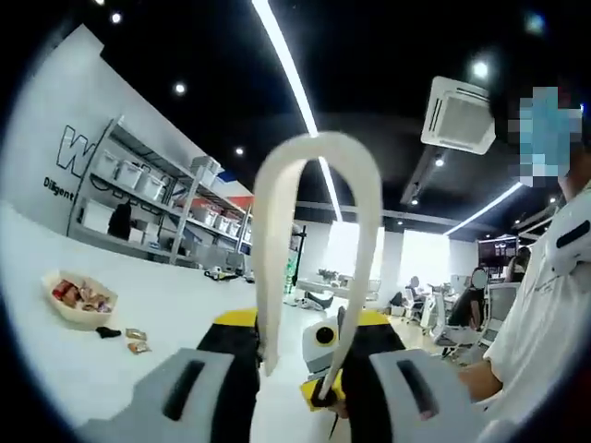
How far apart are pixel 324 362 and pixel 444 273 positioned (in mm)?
6281

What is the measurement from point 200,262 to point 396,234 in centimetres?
520.6

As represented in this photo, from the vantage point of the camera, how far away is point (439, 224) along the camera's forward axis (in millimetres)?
4909

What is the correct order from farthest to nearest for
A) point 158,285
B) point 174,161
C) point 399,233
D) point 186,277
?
point 399,233 → point 174,161 → point 186,277 → point 158,285

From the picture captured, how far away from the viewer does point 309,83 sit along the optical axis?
1.89 metres

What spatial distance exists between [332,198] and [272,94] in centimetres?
261.2

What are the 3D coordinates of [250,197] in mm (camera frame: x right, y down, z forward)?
(-1265, -620, 4892)

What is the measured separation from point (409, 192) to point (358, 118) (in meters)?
2.33

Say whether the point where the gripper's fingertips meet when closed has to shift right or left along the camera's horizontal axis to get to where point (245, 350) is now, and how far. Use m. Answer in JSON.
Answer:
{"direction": "left", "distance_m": 0.020}

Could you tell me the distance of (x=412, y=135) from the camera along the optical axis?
7.411ft

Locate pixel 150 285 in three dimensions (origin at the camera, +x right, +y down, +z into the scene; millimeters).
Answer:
(-539, 231, 525)

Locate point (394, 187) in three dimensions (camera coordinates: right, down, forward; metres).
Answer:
(2.073, -0.746, 3.849)

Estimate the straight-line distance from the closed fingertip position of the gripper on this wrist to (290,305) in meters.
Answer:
0.93

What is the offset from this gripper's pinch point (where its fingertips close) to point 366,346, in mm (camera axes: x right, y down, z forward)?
(30, 1, -60)

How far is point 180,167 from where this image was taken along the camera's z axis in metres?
2.09

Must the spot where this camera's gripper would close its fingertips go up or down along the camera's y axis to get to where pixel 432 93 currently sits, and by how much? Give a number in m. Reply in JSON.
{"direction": "up", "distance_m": 1.203}

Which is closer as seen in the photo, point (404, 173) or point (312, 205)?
point (404, 173)

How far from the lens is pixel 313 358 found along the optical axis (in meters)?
0.19

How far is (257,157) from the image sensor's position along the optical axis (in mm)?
3569

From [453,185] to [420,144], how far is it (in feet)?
5.02

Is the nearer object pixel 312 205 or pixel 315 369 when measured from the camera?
pixel 315 369

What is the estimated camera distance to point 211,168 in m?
2.68

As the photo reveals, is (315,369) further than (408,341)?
No

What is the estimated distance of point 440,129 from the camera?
1482 mm

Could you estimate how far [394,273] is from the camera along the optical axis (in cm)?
501.6

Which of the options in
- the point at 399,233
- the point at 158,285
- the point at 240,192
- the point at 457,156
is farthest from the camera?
the point at 399,233

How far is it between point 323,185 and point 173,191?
3202 mm
